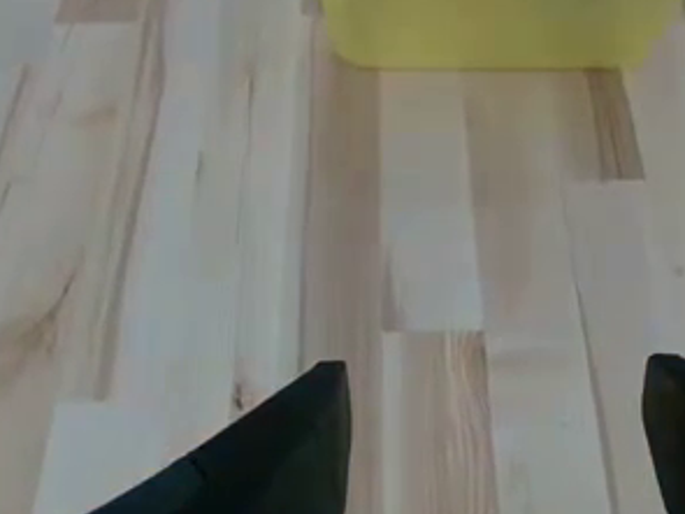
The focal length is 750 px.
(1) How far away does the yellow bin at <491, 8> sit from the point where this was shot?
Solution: roughly 14.1 in
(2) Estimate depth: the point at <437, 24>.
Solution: roughly 14.5 in
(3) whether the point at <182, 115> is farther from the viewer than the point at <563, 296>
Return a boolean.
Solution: true
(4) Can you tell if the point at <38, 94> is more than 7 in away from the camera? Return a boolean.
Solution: true
